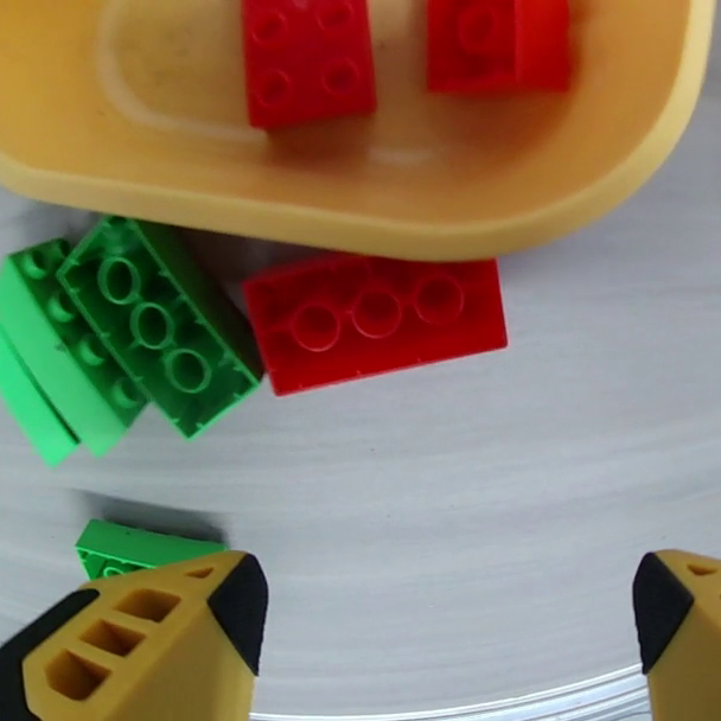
1. Would moving the gripper right in the camera's view bring it closer to the longer green brick at 77,374?
no
2. Would the small green brick at 110,549 have to move rightward in the picture to reach its centre?
yes
3. Treating the picture as a map oriented with north at the top, which is further south: the small green brick at 110,549 or the small red lego at 335,319?
the small green brick
4. To approach the yellow tray at 107,106, should a gripper at the image's centre head right or left in the picture?
left
5. If the small red lego at 335,319 tows the longer green brick at 77,374 behind it, which way is the pair heading in the image, right or left?
right
